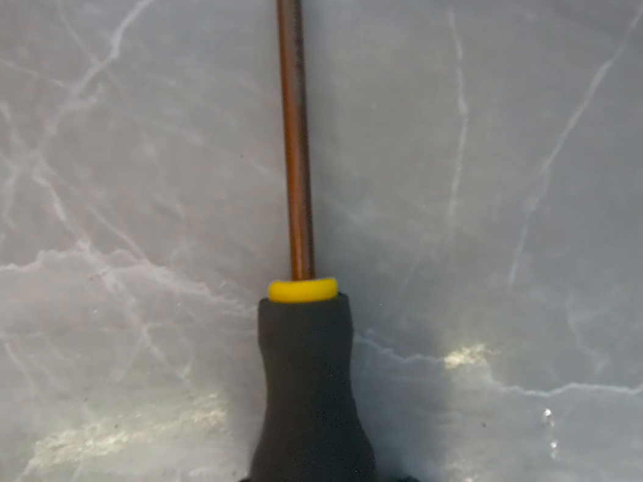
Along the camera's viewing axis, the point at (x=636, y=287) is 3 in out.
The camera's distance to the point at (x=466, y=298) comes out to 4 in.
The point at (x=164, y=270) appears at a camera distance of 4 in.
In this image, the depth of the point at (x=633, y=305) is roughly 3 in.
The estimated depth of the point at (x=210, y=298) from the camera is 4 in.
